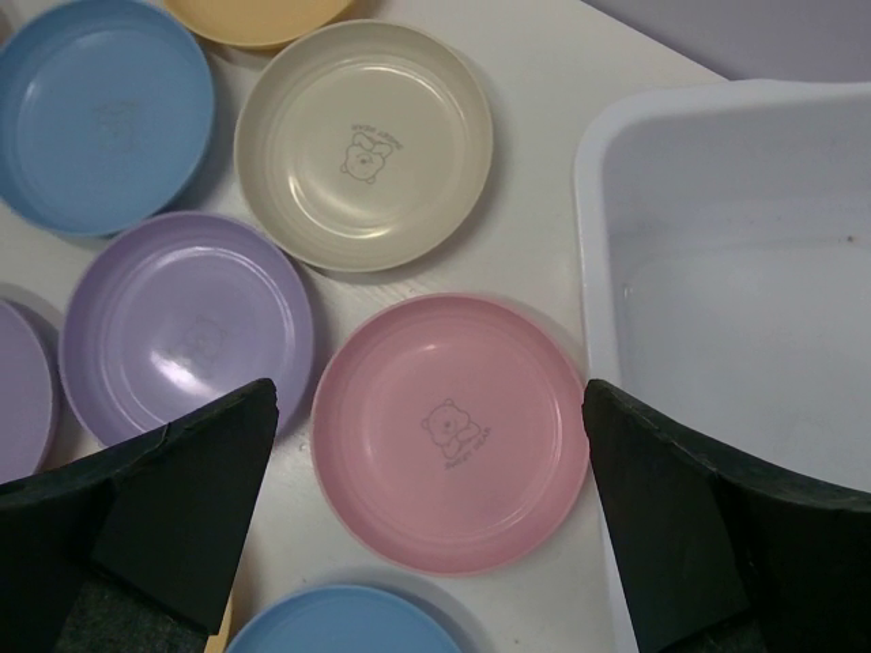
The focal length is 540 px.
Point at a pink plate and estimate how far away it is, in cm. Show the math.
Position in the image: (448, 429)
Edges: (450, 295), (450, 574)
Span in the image = 574 - 295 = 279 px
Real span ~ 20.2 cm
Distance = focal length * real span / span in the image = 540 * 20.2 / 279 = 39.1 cm
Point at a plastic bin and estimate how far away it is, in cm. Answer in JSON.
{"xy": [594, 272], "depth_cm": 26.2}
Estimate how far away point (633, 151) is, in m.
0.290
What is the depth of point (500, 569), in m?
0.391
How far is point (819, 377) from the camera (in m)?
0.386
